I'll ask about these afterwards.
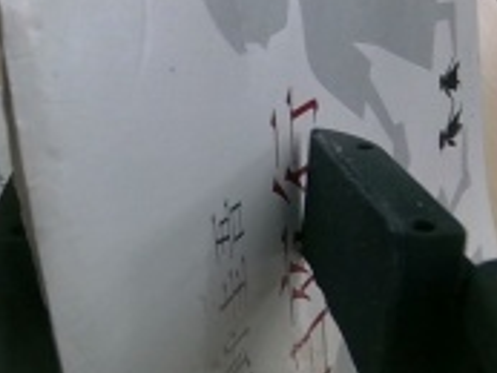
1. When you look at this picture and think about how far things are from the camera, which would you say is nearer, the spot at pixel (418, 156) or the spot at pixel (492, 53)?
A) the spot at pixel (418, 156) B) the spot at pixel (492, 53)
A)
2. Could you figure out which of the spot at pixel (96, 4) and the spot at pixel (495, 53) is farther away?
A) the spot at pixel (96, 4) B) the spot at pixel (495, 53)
B)
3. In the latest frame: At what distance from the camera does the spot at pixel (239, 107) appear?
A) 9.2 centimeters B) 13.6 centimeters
A)
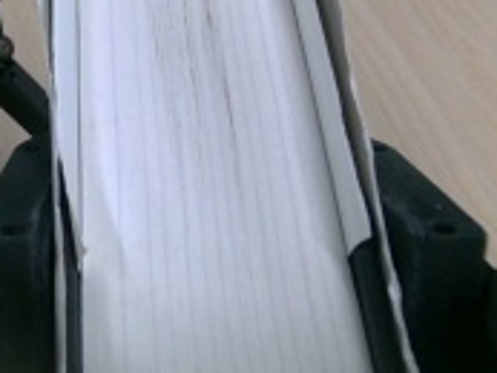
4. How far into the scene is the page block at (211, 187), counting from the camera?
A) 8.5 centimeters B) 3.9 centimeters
A)
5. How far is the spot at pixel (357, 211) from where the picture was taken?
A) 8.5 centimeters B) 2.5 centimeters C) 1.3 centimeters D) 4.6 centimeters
A)
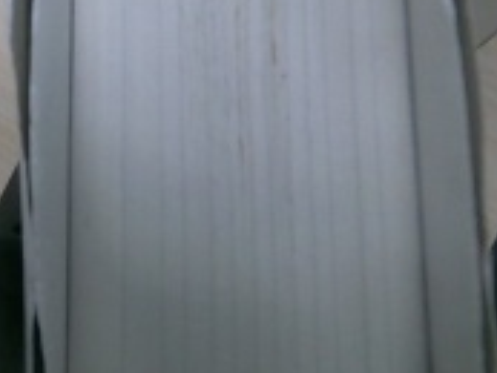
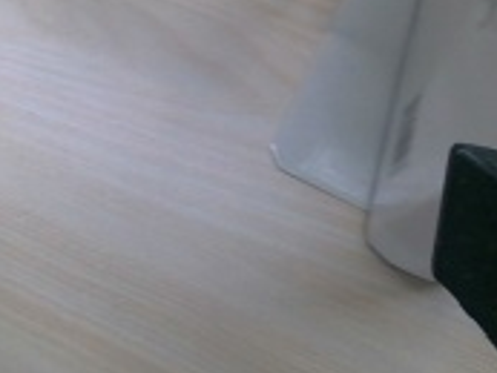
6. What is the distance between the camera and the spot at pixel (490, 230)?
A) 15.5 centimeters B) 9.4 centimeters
B)
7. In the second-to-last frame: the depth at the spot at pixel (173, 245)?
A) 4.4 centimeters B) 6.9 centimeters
B)
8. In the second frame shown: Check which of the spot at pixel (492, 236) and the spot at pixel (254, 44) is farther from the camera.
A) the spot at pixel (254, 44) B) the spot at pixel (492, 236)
B)
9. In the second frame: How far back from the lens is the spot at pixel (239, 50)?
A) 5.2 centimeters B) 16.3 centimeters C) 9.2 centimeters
C)
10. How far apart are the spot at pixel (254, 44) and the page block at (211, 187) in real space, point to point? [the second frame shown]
2.4 centimeters.
